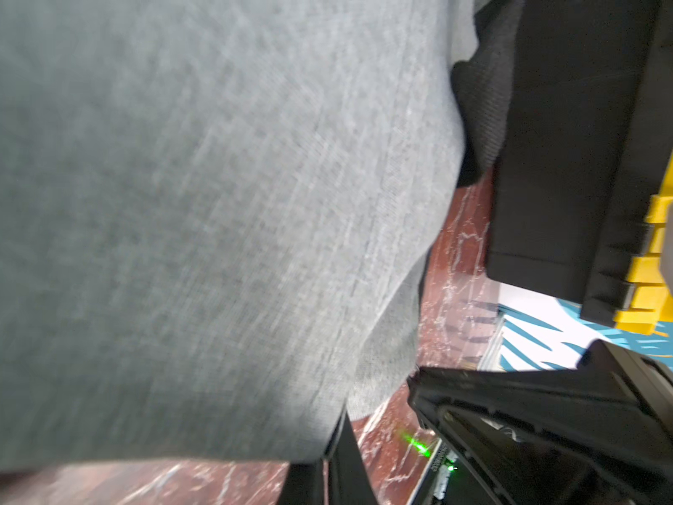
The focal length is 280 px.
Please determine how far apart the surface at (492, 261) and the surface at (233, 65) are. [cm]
39.5
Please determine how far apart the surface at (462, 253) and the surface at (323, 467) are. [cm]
28.1
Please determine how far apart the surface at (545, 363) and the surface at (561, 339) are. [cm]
6.7
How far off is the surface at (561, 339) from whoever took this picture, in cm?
51.6
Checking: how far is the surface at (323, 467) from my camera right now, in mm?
69
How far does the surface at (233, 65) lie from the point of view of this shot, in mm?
53
